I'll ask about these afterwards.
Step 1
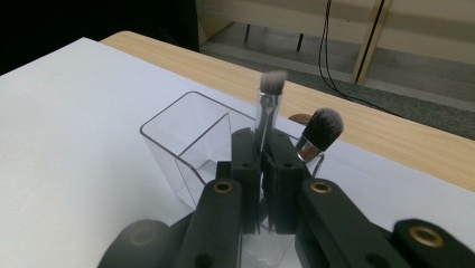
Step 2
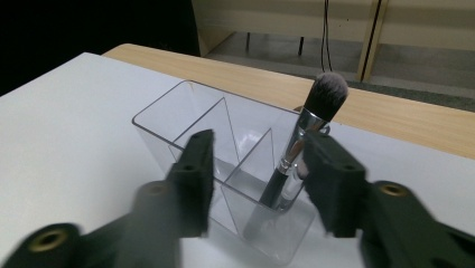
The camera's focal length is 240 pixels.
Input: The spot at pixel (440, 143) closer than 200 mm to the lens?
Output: No
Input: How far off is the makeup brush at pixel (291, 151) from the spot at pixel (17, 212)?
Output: Approximately 302 mm
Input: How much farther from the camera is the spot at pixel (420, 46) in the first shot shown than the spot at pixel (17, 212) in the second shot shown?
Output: 858 mm
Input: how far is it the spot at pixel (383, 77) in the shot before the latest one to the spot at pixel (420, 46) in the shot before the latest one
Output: Approximately 339 mm
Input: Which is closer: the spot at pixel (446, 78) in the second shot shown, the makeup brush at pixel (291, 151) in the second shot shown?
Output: The makeup brush at pixel (291, 151) in the second shot shown
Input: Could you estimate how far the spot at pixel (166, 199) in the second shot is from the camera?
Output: Approximately 62 mm
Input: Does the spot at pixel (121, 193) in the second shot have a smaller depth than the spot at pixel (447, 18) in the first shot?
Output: Yes
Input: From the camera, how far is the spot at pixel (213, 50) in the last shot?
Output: Approximately 1992 mm
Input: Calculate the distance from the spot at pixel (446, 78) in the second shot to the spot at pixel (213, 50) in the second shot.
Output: Approximately 1542 mm
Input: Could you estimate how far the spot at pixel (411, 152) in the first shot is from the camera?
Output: Approximately 299 mm
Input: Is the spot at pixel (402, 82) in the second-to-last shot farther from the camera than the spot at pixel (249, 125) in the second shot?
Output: Yes
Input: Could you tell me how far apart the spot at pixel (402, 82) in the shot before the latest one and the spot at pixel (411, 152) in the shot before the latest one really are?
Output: Approximately 1379 mm
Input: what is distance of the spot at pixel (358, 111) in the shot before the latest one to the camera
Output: Approximately 355 mm
